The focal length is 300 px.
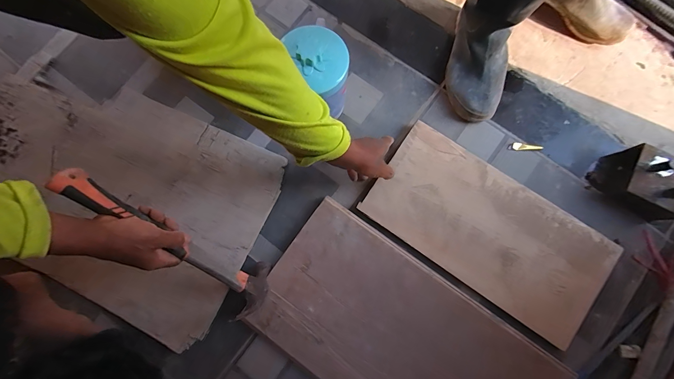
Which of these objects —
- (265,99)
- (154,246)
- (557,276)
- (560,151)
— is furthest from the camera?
(560,151)

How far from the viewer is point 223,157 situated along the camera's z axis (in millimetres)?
587

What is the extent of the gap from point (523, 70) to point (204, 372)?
844 millimetres

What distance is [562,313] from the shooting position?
0.507 meters

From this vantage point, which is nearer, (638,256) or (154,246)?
(154,246)

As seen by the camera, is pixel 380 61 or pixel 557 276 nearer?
pixel 557 276

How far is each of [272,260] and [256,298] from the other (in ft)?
0.300

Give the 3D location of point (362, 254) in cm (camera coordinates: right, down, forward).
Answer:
(4.6, 11.7, 54.0)

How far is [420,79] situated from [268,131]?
39.5 centimetres

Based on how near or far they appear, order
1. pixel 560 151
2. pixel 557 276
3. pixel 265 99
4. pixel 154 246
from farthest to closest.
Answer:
pixel 560 151
pixel 557 276
pixel 154 246
pixel 265 99

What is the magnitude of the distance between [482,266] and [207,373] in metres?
0.529

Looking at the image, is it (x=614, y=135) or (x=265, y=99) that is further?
(x=614, y=135)

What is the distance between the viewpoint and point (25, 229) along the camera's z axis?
0.304m

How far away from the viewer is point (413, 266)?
0.534 m

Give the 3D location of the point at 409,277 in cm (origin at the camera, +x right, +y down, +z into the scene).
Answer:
(12.9, 15.7, 53.0)

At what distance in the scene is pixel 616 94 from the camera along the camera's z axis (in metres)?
0.596

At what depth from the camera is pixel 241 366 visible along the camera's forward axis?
536 mm

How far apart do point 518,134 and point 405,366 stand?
1.571 feet

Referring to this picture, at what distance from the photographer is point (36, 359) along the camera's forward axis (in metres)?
0.447

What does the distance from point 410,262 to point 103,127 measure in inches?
25.82

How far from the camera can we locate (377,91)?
61.6 centimetres

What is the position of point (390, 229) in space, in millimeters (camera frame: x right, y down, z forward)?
(99, 75, 554)

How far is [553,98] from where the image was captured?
1.942ft
